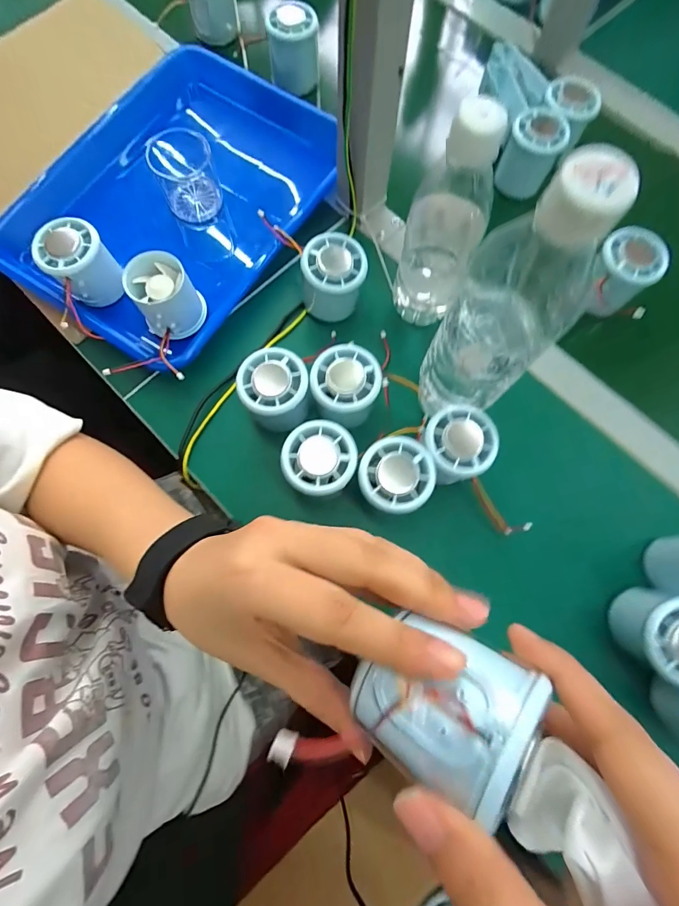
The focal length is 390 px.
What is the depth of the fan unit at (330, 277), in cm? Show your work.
Edges: (334, 232), (334, 323)
Real size ≈ 8.4 cm
Apparent size = 323 - 232 = 91 px
Depth = focal length * real size / apparent size = 390 * 8.4 / 91 = 36.0 cm
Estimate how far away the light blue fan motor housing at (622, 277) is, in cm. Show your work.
Edges: (633, 225), (607, 317)
Real size ≈ 9.0 cm
Apparent size = sqrt((633 - 607)^2 + (317 - 225)^2) = 96 px
Depth = focal length * real size / apparent size = 390 * 9.0 / 96 = 36.6 cm
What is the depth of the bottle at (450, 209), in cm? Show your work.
Edges: (502, 107), (400, 317)
Real size ≈ 18.3 cm
Apparent size = sqrt((502 - 400)^2 + (317 - 107)^2) = 233 px
Depth = focal length * real size / apparent size = 390 * 18.3 / 233 = 30.6 cm
